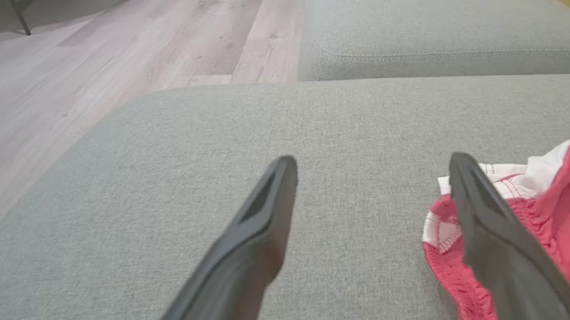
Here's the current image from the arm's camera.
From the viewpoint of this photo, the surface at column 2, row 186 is 993 mm away.
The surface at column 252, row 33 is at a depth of 1613 mm.
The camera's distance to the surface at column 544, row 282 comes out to 60 mm.
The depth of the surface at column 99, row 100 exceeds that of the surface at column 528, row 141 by 962 mm.
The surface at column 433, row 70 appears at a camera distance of 576 mm.
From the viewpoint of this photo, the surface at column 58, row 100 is 1289 mm away.
